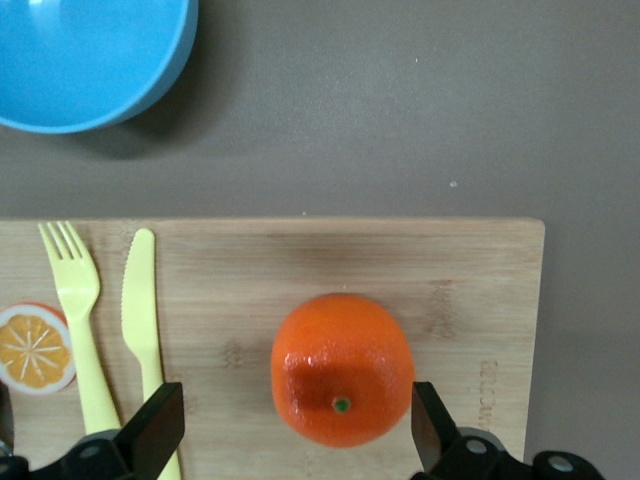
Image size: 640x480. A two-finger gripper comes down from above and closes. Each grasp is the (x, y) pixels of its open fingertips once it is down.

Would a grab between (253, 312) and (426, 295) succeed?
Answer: No

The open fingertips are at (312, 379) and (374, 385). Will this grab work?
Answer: No

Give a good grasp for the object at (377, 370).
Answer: [[257, 365], [428, 358]]

